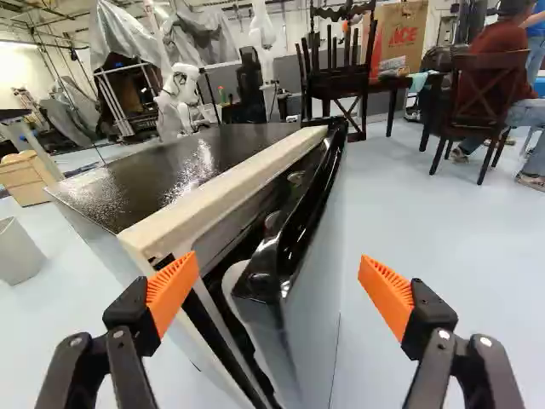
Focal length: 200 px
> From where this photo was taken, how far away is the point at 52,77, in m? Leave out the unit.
5.60
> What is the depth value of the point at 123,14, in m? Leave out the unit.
3.69
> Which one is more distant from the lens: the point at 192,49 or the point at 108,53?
point at 108,53
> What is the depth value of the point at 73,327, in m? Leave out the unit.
1.01
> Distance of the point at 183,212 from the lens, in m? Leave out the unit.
0.21
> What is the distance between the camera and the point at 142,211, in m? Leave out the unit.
0.23
